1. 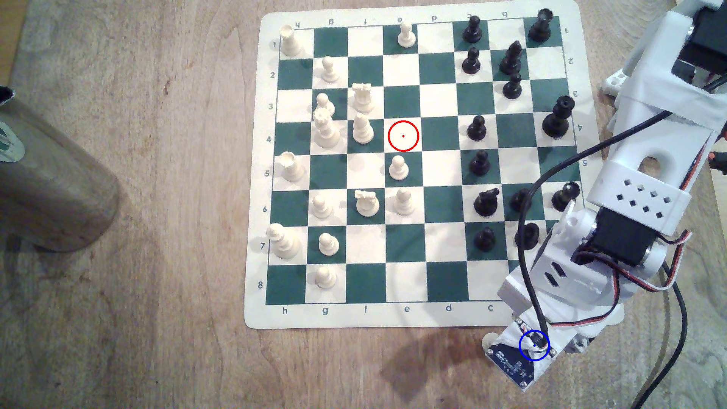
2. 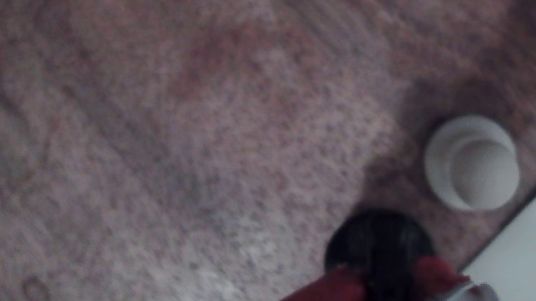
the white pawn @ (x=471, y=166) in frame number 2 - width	19 mm.
